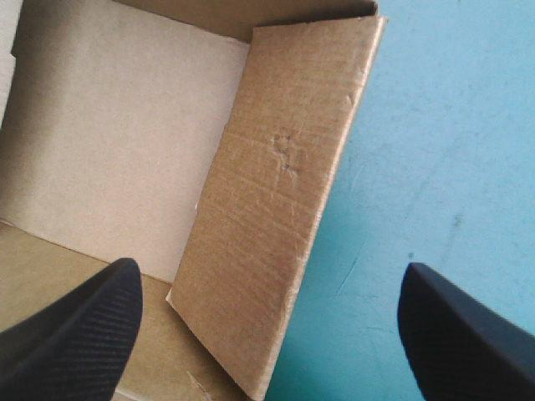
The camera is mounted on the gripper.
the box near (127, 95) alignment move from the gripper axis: Left by 10.2 centimetres, then up by 2.5 centimetres
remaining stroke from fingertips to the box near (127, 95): 19.6 centimetres
